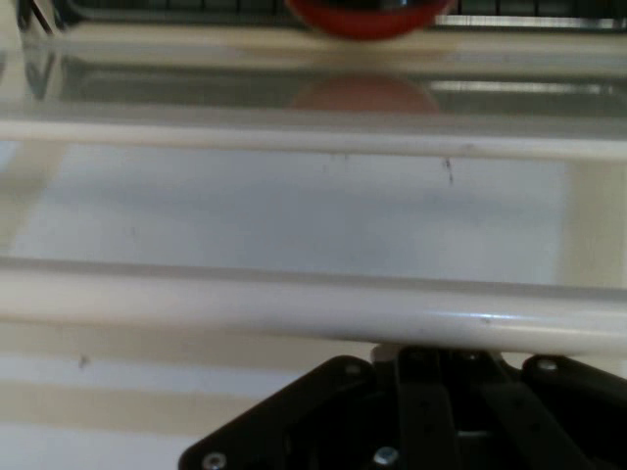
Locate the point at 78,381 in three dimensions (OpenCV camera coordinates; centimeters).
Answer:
(-13.5, 8.4, 34.2)

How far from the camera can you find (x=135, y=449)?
1.072 ft

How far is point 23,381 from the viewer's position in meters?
0.344

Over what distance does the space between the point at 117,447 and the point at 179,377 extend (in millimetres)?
49

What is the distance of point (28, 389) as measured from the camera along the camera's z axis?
0.342m

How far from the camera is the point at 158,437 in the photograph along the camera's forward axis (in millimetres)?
329

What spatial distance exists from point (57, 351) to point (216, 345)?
0.306ft

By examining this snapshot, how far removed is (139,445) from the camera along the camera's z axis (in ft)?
1.075

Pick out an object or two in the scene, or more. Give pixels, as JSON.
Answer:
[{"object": "red bowl", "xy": [362, 18]}, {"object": "handle bar", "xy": [295, 308]}, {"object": "door glass", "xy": [295, 210]}]

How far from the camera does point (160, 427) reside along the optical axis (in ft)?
1.085

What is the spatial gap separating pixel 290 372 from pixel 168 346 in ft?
0.242

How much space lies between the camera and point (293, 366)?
13.29 inches

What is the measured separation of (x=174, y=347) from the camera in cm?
34.8

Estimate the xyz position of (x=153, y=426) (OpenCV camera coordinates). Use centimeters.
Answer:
(-8.9, 10.7, 33.1)

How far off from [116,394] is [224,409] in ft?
0.208
